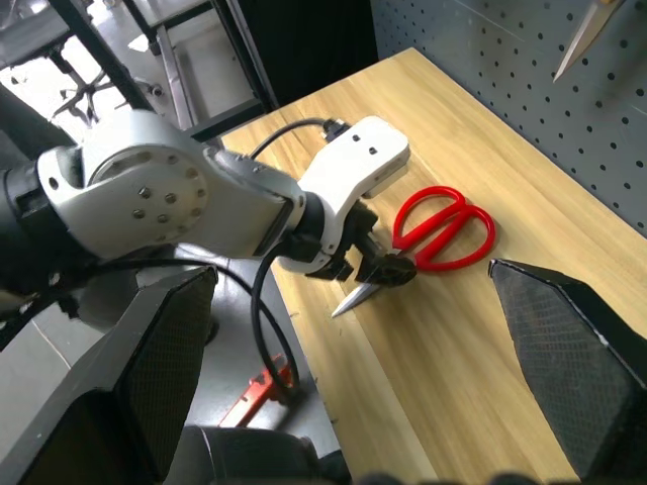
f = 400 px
pixel (378,376) farther than pixel (325,230) by = 4.7 cm
est. distance the scissors near (444,228) to pixel (315,273) = 14.7 cm
more distant: pixel (315,273) or the scissors near (444,228) = The scissors near (444,228)
distance from camera to pixel (542,344) = 8.1 cm
3D dist pixel (626,60) to pixel (348,253) = 23.6 cm
pixel (378,376) to pixel (461,182) straight line = 20.7 cm
